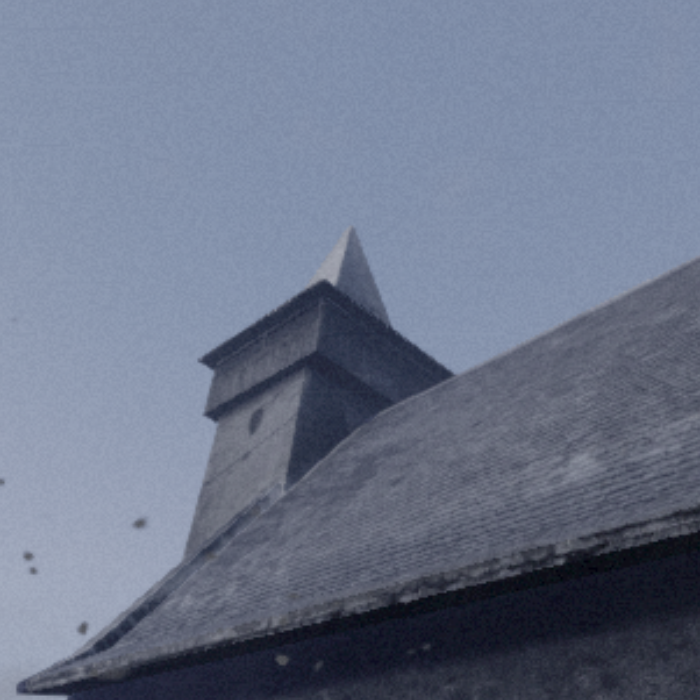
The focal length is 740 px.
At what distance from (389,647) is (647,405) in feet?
10.3

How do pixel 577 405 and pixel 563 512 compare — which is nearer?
pixel 563 512

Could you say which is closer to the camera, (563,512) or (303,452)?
(563,512)

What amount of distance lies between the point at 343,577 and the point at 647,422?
3222mm

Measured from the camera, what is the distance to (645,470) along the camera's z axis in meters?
5.81

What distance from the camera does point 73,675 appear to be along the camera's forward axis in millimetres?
8970

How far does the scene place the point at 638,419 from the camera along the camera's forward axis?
6.84 m

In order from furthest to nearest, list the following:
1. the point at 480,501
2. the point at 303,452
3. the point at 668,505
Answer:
the point at 303,452, the point at 480,501, the point at 668,505

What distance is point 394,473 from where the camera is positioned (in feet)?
33.5

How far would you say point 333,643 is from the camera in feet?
22.9

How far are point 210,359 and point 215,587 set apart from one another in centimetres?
842

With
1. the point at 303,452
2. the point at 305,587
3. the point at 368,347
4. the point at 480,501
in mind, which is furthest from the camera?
the point at 368,347

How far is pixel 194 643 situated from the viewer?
295 inches

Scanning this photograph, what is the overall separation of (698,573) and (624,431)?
2.06m

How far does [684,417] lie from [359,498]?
15.7 ft

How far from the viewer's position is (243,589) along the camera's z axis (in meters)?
9.30

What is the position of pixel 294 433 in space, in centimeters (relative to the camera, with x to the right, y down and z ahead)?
(-109, 153, 1423)

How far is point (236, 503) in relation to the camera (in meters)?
14.6

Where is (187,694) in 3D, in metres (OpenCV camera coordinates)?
(-1.77, 3.63, 8.29)

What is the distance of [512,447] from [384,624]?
2.51 metres

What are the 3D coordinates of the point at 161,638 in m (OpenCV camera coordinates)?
(-2.22, 3.31, 8.95)

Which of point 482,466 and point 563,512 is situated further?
point 482,466

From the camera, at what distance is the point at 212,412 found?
1703 cm
